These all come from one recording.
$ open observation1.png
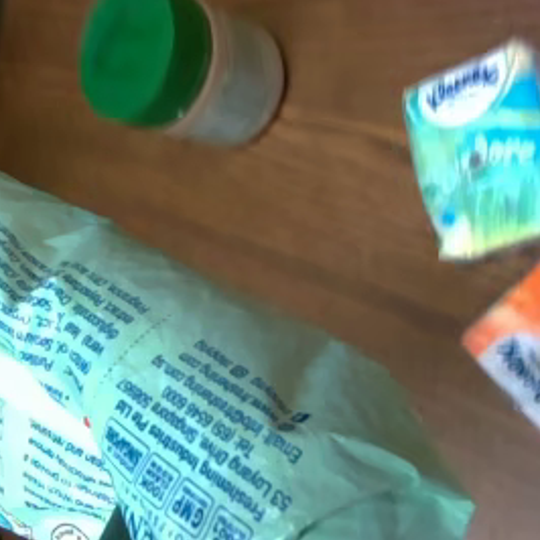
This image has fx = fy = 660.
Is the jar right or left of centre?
Left
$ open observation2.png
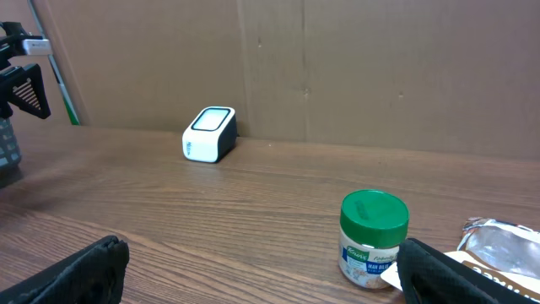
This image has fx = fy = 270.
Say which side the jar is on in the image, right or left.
Right
